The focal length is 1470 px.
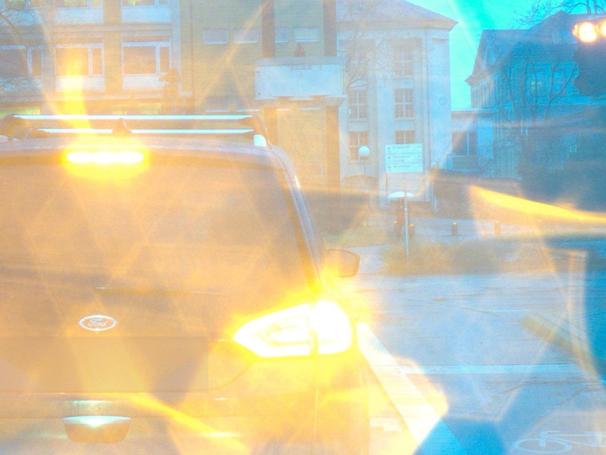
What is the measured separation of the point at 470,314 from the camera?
12607 mm

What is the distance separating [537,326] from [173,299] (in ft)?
27.1

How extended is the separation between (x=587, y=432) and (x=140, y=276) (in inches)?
330

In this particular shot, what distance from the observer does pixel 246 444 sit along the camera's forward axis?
4715 millimetres

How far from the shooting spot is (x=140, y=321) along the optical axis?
475 centimetres

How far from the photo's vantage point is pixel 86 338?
15.5 feet

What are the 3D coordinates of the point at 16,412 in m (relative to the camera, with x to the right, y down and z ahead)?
(-0.92, 0.59, 4.70)

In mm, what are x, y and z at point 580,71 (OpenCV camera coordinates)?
(2355, -1313, 12515)

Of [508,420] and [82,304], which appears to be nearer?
[82,304]

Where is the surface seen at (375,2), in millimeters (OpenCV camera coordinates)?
(779, -2390, 15746)

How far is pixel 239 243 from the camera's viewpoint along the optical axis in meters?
4.87

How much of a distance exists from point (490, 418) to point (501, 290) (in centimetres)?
108

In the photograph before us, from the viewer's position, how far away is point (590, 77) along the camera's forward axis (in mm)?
12483

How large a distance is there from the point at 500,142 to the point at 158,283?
8293 mm

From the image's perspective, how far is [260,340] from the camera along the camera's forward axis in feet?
15.6

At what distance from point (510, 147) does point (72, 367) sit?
27.2ft

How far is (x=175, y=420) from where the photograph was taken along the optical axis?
474 cm

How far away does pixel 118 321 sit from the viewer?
4.75 meters

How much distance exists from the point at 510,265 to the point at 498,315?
45 cm
